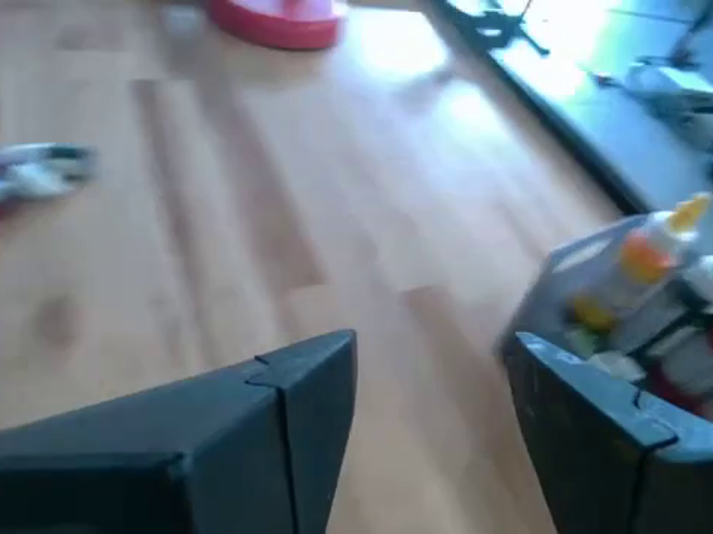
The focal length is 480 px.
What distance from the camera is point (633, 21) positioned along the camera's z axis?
3.67 meters

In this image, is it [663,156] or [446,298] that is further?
[663,156]

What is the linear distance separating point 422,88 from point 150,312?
37.7 cm

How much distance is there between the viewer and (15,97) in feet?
1.18

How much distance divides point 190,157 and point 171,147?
0.055 ft

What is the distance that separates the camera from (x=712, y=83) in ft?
9.49

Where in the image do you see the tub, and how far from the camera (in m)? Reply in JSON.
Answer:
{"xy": [682, 327], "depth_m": 0.292}

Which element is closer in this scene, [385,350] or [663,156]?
[385,350]

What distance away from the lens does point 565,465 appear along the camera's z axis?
77 mm

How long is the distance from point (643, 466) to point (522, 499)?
23.7 centimetres

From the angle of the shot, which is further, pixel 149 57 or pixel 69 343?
pixel 149 57

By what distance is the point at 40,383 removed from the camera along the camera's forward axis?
0.796 ft

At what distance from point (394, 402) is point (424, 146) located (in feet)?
0.86

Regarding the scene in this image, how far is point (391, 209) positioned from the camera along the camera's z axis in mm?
385

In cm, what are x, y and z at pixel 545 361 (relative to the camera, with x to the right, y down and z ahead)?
(3.4, 1.7, 8.4)

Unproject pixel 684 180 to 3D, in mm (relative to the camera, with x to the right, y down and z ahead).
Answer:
(1666, -443, 2315)

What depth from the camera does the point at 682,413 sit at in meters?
0.06

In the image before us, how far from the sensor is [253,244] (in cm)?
32.9
